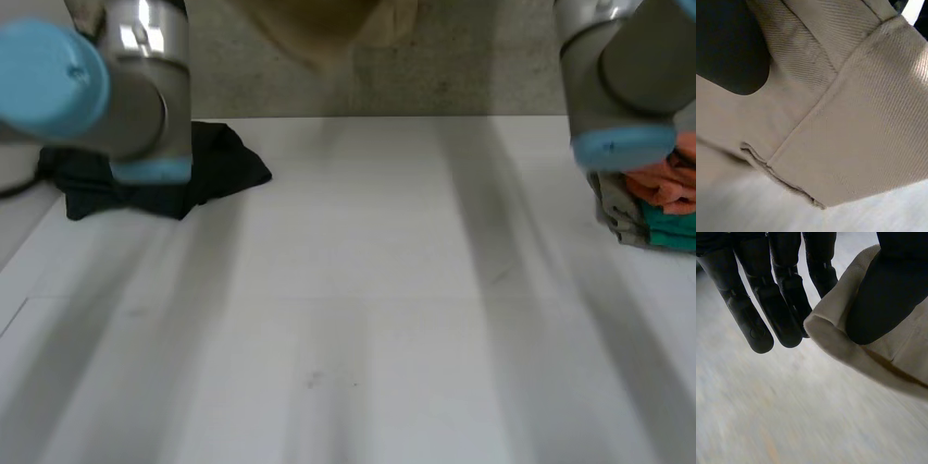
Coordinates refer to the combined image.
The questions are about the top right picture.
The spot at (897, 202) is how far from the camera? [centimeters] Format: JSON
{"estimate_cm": 54}
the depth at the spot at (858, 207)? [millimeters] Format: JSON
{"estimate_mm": 522}
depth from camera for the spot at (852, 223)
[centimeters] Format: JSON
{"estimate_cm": 51}
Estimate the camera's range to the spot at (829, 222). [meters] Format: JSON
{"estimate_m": 0.51}
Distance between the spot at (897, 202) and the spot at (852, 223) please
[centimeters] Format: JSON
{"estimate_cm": 9}
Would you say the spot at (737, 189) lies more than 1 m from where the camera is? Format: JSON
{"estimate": false}
